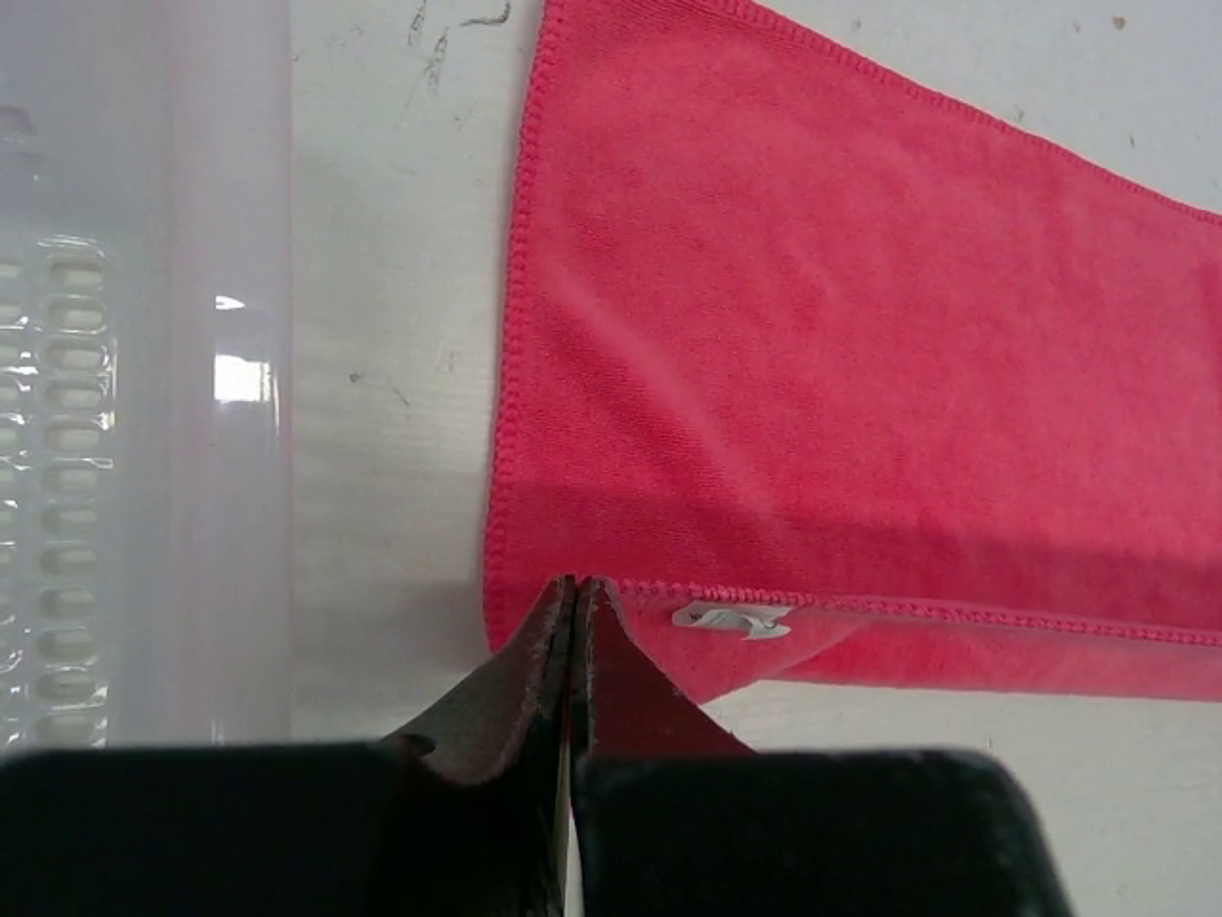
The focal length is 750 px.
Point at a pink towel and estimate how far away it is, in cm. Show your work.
Pixel: (863, 362)
Endpoints: (853, 54), (853, 681)
Size in pixels = 681 − 54 = 627 px
True size ≈ 20.8 cm
Depth = focal length × true size ÷ size in pixels = 750 × 20.8 ÷ 627 = 24.9 cm
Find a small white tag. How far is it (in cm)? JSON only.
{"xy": [757, 621], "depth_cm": 22.2}
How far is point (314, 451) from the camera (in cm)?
19.1
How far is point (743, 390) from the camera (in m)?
0.230
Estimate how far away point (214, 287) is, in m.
0.184
